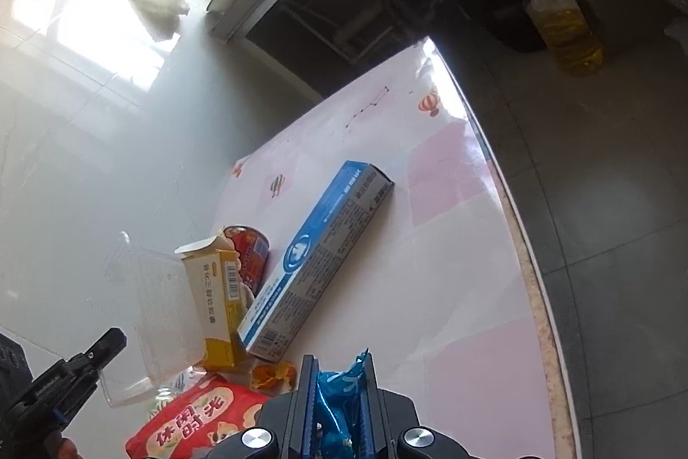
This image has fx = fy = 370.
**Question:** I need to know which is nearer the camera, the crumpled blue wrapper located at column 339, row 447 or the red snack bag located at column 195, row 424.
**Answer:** crumpled blue wrapper

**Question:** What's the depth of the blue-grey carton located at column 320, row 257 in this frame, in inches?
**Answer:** 12.5

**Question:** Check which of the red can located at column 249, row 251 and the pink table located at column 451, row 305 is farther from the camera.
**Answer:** red can

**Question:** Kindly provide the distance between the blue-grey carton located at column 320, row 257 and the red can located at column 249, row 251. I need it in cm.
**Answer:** 14.1

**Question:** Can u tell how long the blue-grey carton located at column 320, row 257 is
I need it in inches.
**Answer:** 7.9

